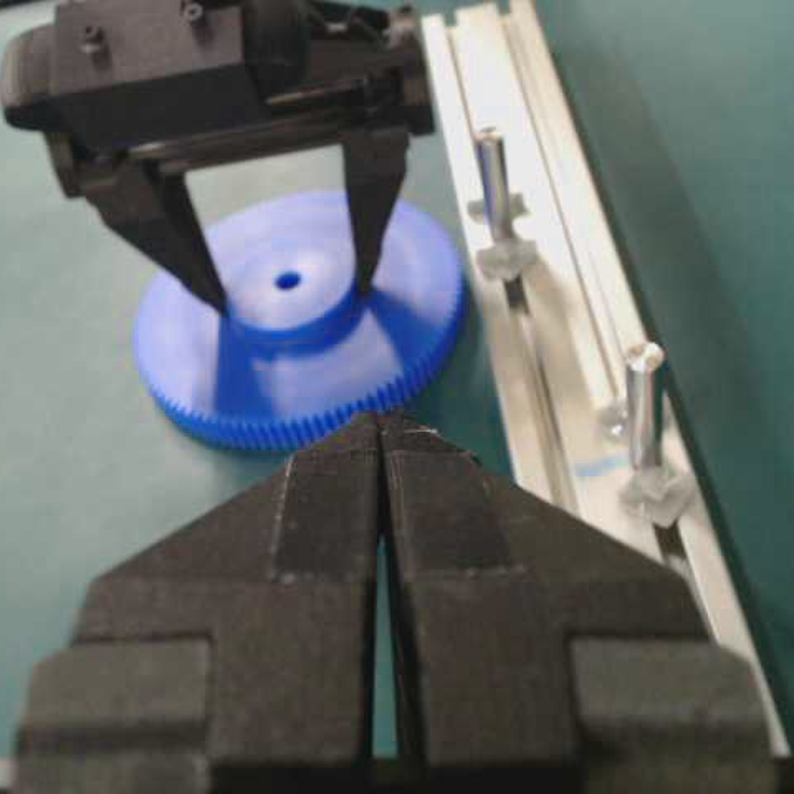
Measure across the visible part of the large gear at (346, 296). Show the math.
Physical span ≈ 14.3 cm
Endpoints: (146, 382), (457, 250)
Span in the image = sqrt((457 - 146)^2 + (382 - 250)^2) = 338 px
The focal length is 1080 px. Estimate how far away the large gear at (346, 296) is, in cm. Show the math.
Distance from the camera = focal length * physical span / span in the image = 1080 * 14.3 / 338 = 45.7 cm
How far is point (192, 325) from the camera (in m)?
0.466
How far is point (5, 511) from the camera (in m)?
0.440
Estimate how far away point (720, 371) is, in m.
0.408
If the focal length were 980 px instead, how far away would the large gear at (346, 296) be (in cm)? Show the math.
Distance from the camera = focal length * physical span / span in the image = 980 * 14.3 / 338 = 41.5 cm
